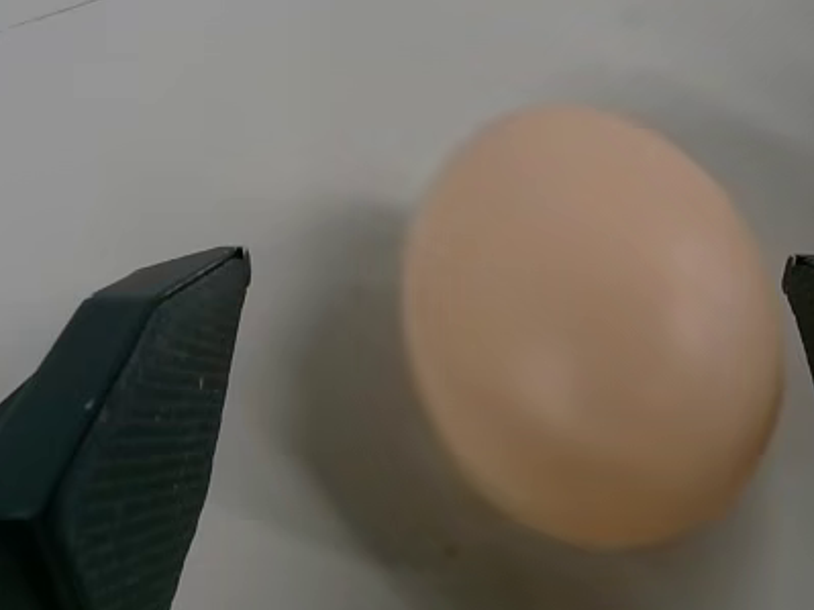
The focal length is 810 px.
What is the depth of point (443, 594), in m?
0.094
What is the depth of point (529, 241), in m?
0.087
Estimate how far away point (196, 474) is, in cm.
8.1
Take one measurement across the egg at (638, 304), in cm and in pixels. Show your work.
True size ≈ 4.3 cm
Edges: (422, 405), (757, 249)
Apparent size = √((757 − 422)² + (405 − 249)²) = 370 px
